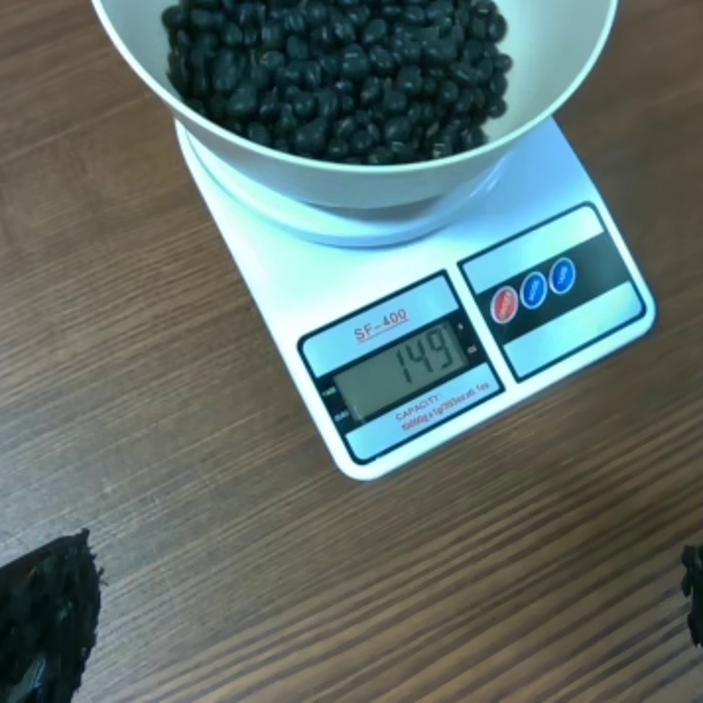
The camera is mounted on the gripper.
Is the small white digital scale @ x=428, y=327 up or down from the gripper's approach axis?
Down
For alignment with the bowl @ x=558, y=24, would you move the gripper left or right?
Right
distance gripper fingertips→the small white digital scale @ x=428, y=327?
~167 millimeters
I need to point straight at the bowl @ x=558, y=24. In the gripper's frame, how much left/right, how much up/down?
Right by 55 millimeters; up by 77 millimeters
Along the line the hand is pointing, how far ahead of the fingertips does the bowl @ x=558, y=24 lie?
~191 millimeters
